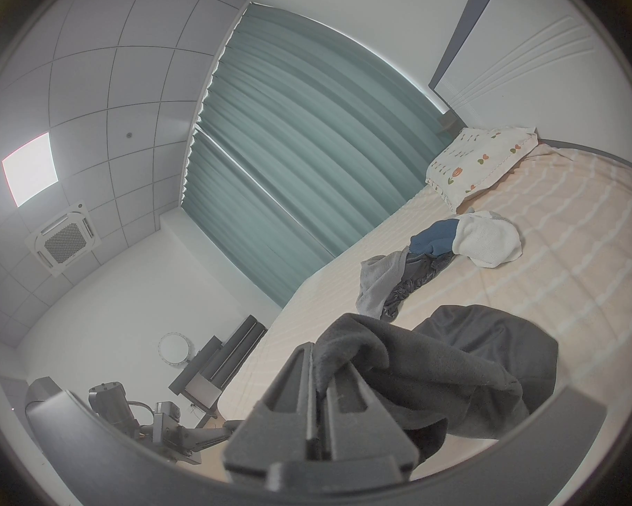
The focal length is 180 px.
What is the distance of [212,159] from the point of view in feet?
6.644

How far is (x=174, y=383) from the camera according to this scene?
64.28 inches

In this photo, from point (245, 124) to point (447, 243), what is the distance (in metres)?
2.128

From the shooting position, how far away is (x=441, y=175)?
681 millimetres

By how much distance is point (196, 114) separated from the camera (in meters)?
1.684

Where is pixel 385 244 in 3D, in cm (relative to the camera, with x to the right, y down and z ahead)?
(37.8, -4.6, 93.7)

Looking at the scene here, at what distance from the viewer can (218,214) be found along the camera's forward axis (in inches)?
100.23

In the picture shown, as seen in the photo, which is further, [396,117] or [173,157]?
[173,157]

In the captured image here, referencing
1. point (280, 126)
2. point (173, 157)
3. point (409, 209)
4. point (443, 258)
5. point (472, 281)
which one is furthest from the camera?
point (173, 157)

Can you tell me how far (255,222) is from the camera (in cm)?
229.9

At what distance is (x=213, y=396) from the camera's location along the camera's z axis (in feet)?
6.434

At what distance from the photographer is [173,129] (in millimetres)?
1600

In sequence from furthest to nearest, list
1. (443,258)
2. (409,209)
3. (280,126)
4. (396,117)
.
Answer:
(280,126) → (396,117) → (409,209) → (443,258)

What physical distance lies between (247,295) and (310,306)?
2.109 meters

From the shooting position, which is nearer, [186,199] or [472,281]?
[472,281]

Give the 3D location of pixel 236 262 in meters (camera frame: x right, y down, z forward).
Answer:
(-1.395, 0.160, 2.978)

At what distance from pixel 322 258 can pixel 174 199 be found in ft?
9.369

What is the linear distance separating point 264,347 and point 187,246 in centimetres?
248.4

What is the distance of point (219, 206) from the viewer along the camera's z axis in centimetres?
244.7

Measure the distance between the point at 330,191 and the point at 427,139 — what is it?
981mm

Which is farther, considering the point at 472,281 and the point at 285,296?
the point at 285,296

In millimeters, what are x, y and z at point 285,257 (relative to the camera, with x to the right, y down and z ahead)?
(-409, 62, 2417)

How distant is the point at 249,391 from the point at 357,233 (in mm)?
1611
